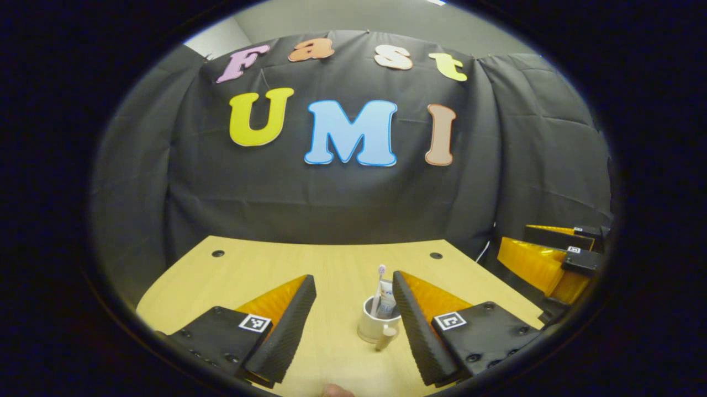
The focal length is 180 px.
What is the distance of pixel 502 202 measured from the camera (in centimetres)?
55.8

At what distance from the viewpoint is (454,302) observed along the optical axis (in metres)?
0.078

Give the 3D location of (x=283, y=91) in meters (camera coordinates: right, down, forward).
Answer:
(-0.271, -0.493, 0.515)

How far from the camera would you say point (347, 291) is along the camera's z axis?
0.443 meters

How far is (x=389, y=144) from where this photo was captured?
0.618 meters

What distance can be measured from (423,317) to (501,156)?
84.4 cm

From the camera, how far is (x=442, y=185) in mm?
668

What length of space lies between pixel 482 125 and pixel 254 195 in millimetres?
1014

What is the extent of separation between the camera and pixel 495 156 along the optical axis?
1.846 ft

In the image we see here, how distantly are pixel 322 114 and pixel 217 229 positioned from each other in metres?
0.743

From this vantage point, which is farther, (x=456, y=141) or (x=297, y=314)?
(x=456, y=141)

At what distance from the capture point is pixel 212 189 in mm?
601

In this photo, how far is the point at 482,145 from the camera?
564mm

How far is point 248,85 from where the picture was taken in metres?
0.473

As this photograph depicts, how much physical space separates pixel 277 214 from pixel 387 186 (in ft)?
1.498

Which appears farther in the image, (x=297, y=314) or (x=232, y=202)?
(x=232, y=202)

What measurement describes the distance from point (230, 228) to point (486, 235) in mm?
1190

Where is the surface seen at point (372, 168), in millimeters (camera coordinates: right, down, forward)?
(72, -150, 656)

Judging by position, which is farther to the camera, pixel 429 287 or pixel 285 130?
pixel 285 130

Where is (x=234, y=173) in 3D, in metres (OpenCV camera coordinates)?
(-0.488, -0.136, 0.598)

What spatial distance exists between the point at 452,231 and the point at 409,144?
1.501 ft
